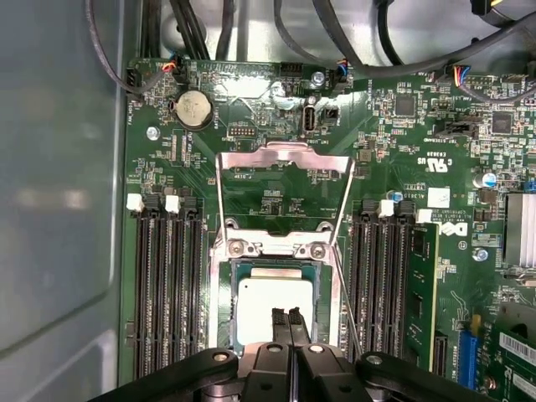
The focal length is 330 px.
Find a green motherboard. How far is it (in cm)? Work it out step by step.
Location: (432, 159)
Endpoints: (124, 220), (504, 236)
Size in pixels = √((504 - 124)² + (236 - 220)²) = 380 px
True size ≈ 22.6 cm
Distance from the camera = focal length · true size / size in pixels = 330 · 22.6 / 380 = 19.6 cm
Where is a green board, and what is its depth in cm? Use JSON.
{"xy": [386, 126], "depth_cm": 19.6}
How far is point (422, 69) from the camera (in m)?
0.19
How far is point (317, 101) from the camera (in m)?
0.19
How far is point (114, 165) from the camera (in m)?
0.19
